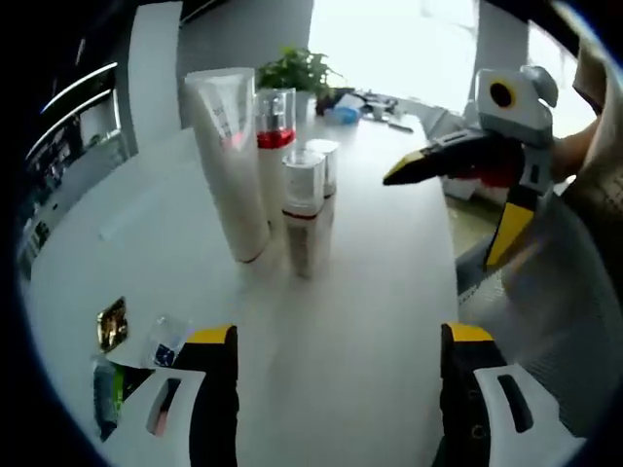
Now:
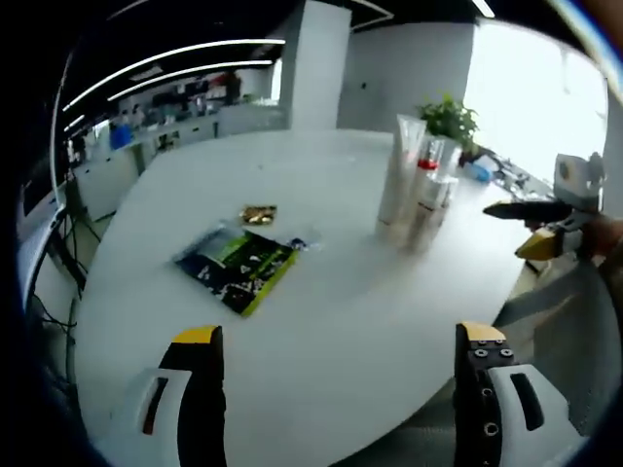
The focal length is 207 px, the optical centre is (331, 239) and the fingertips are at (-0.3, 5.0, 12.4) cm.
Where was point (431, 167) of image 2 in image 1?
[285, 141]
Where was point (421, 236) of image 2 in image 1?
[312, 258]
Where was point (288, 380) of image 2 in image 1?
out of view
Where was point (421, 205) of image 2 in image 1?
[289, 215]
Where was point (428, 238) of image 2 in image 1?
[323, 251]
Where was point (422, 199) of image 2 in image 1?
[289, 205]
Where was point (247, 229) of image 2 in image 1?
[110, 358]
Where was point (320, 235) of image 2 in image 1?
[183, 324]
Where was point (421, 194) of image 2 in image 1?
[284, 194]
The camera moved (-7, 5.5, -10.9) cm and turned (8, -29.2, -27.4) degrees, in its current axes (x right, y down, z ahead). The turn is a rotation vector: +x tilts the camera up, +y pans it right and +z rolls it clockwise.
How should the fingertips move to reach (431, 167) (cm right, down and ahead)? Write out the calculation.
Match in image 1: (285, 141)
Lens distortion: too large to triangulate
Depth by eye ≈ 26.7 cm
Right of the camera ≈ 14.8 cm
Down from the camera ≈ -10.6 cm
Offset = (right, down, depth) - fingertips = (14.8, -10.6, 26.7) - (-0.3, 5.0, 12.4) = (15.1, -15.6, 14.3) cm
Is that point where the fingertips would close? no
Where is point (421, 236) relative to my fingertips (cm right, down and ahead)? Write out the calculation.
Match in image 1: (312, 258)
Lens distortion: small
Without the rotation = (312, 258) rotated by (-8, 29.2, 27.4) degrees = (404, 305)
Parallax in y = 305 - 236 = 69 px
Pixels from centre = 305 - 239 = 66 px
Depth = (focal length * move down - pixels from centre * move ahead) / parallax = (207 * 5.5 - 66 * (-10.9)) / 69 = (1138.5 - (-719.4)) / 69 = 1857.9 / 69 = 26.9 cm
Right of the camera ≈ 12.5 cm
Down from the camera ≈ -0.3 cm
Offset = (right, down, depth) - fingertips = (12.5, -0.3, 26.9) - (-0.3, 5.0, 12.4) = (12.8, -5.3, 14.5) cm
Is that point where the fingertips would close? no
